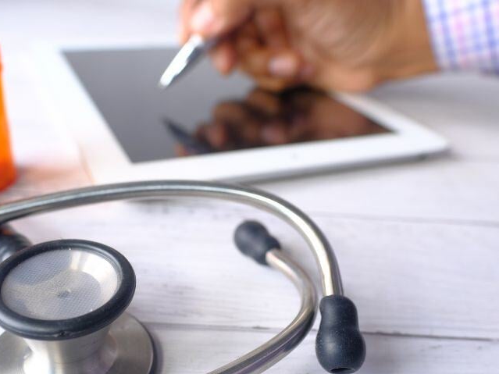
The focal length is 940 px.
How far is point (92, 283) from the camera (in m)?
0.28
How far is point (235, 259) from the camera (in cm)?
33.9
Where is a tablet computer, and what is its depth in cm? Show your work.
Location: (213, 120)
Endpoints: (48, 92), (444, 148)
Size in pixels = √((444 − 48)² + (148 − 92)²) = 400 px
True size ≈ 18.0 cm
Distance = focal length × true size / size in pixels = 940 × 18.0 / 400 = 42.3 cm
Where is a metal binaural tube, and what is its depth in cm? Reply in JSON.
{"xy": [187, 190], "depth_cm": 32.6}
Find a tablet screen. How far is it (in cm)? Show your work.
Location: (204, 107)
Endpoints: (84, 88), (386, 130)
Size in pixels = √((386 − 84)² + (130 − 88)²) = 305 px
True size ≈ 14.3 cm
Distance = focal length × true size / size in pixels = 940 × 14.3 / 305 = 44.1 cm
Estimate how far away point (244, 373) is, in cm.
27.6
